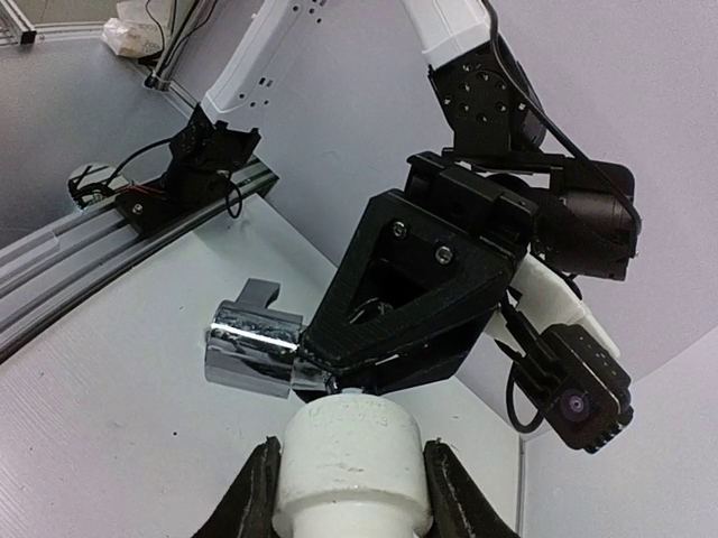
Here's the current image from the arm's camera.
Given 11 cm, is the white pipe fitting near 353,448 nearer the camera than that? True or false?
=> True.
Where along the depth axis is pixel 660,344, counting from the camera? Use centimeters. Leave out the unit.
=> 56.8
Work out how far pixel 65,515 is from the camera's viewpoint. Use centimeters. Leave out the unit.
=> 20.7
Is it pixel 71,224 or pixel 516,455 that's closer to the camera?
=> pixel 71,224
